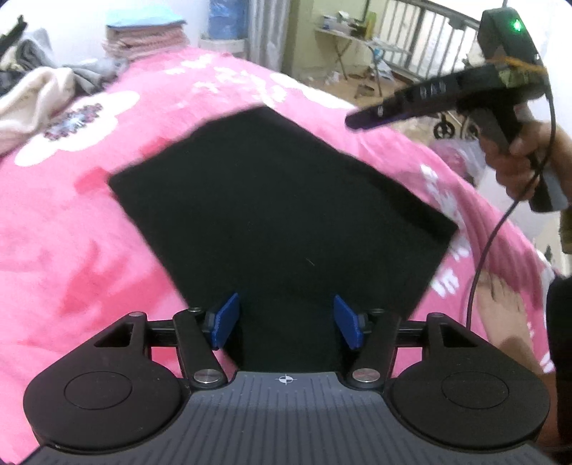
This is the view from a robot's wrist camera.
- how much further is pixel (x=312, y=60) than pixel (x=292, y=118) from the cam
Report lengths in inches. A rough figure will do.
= 56
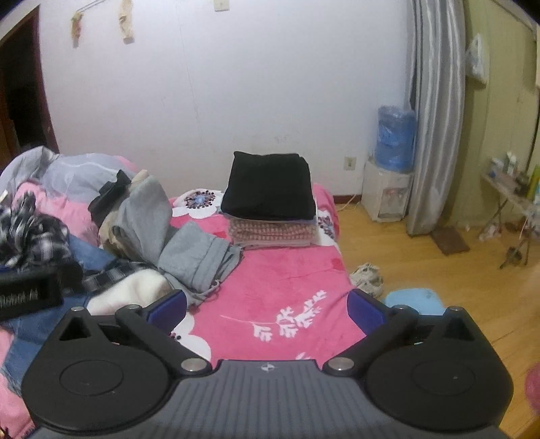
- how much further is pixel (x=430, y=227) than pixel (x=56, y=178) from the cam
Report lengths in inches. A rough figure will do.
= 32
